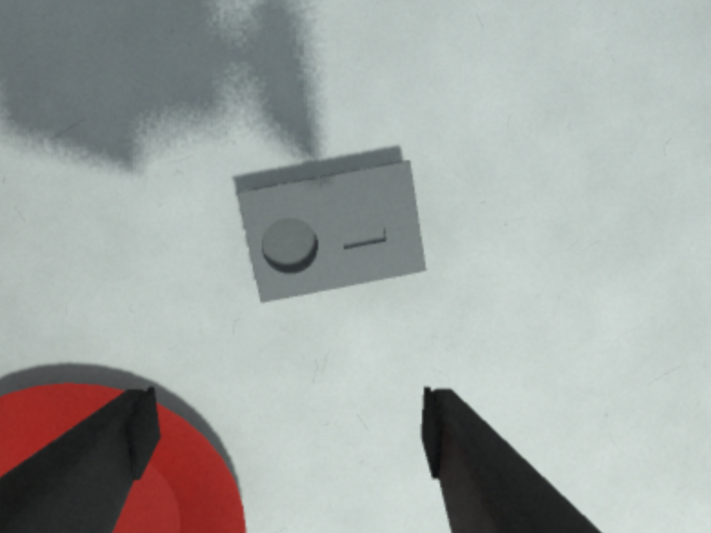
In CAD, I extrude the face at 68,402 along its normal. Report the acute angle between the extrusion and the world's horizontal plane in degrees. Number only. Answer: 77
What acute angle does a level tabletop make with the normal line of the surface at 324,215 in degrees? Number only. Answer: 90
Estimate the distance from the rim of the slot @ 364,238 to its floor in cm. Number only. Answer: 0.3
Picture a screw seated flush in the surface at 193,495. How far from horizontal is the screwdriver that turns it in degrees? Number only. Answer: 69
